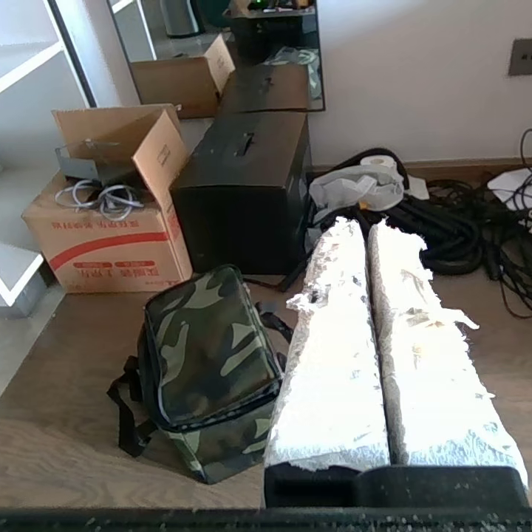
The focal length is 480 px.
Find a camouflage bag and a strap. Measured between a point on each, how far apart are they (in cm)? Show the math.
Camouflage bag: at (201, 377), depth ≈ 74.2 cm
Strap: at (145, 429), depth ≈ 73.1 cm
Difference in the image plane ≈ 11.3 cm
Depth difference = 74.2 − 73.1 = 1.1 cm
Total distance = √(difference in the image plane² + depth difference²) = √(11.3² + 1.1²) = 11.4 cm
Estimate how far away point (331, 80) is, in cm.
122.9
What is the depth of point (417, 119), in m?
1.29
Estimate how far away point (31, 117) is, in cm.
130.2
